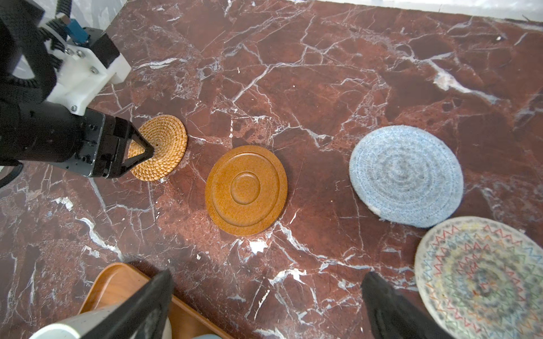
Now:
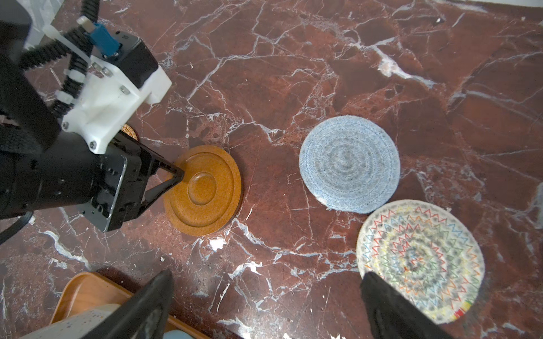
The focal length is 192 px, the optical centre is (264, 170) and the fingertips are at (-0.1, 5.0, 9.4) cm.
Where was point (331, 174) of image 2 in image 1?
[385, 183]
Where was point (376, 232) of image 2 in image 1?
[439, 249]
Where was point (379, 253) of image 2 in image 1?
[443, 272]
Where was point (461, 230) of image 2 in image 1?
[540, 255]
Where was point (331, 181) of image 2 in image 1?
[385, 191]
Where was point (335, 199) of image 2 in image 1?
[390, 209]
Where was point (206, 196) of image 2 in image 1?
[248, 196]
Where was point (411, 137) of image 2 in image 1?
[474, 151]
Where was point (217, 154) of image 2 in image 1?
[262, 155]
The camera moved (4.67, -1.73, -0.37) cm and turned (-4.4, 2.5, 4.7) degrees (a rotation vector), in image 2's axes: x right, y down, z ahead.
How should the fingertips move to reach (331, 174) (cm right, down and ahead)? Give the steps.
Match in image 1: (385, 183)
Lens distortion: small
Corrected for the turn = (385, 183) rotated by (4.4, -2.5, -4.7) degrees = (374, 159)
Shift in x = 374 − 331 = 43 px
Pixels from centre = 374 − 264 = 110 px
Depth = (focal length × move right − pixels from centre × move ahead) ÷ shift = (192 × 4.67 − 110 × (-0.37)) ÷ 43 = (896.64 − (-40.7)) ÷ 43 = 937.34 ÷ 43 = 21.8 cm
Right of the camera = (x − centre x) × depth ÷ focal length = (331 − 264) × 21.8 ÷ 192 = 7.6 cm
Down from the camera = (y − centre y) × depth ÷ focal length = (174 − 170) × 21.8 ÷ 192 = 0.5 cm
From the fingertips = (right, down, depth) − fingertips = (7.6, 0.5, 21.8) − (-0.1, 5.0, 9.4) = (7.7, -4.5, 12.4) cm
If I closed now, would that point be between the fingertips? no
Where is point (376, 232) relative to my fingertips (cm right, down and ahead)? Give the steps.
Match in image 1: (439, 249)
Lens distortion: small
Corrected for the turn = (439, 249) rotated by (4.4, -2.5, -4.7) degrees = (425, 216)
Shift in x = 425 − 376 = 49 px
Pixels from centre = 425 − 264 = 161 px
Depth = (focal length × move right − pixels from centre × move ahead) ÷ shift = (192 × 4.67 − 161 × (-0.37)) ÷ 49 = (896.64 − (-59.57)) ÷ 49 = 956.21 ÷ 49 = 19.5 cm
Right of the camera ≈ 11.5 cm
Down from the camera ≈ 5.9 cm
From the fingertips = (right, down, depth) − fingertips = (11.5, 5.9, 19.5) − (-0.1, 5.0, 9.4) = (11.6, 0.9, 10.1) cm
If I closed now, would that point be between the fingertips? no
